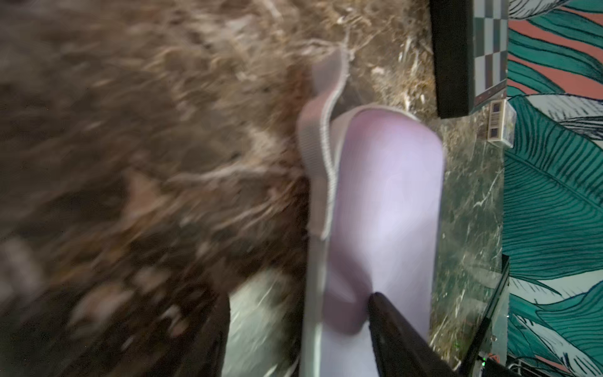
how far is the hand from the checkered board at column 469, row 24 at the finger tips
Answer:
0.259 m
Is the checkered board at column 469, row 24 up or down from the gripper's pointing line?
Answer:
up
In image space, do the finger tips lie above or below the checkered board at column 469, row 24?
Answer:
below
